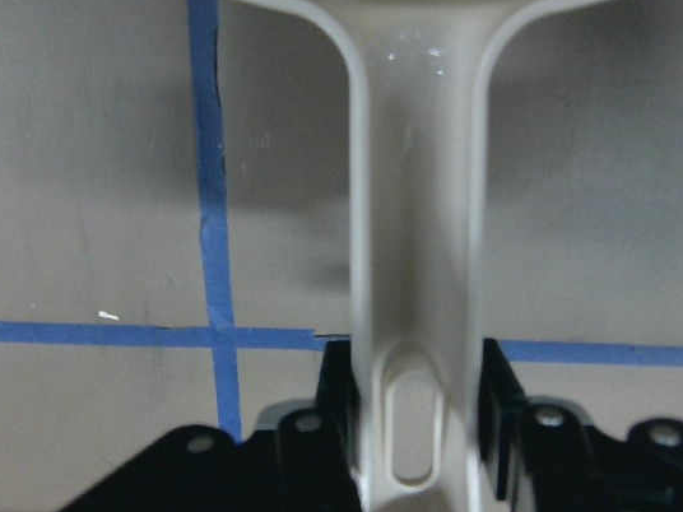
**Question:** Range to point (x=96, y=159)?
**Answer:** Its depth is about 21.7 cm.

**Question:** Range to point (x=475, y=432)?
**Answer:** Its depth is about 14.5 cm.

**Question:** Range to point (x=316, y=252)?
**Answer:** Its depth is about 22.8 cm.

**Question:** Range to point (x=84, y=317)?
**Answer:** Its depth is about 24.2 cm.

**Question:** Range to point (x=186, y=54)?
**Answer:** Its depth is about 20.1 cm.

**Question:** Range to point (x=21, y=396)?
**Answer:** Its depth is about 25.8 cm.

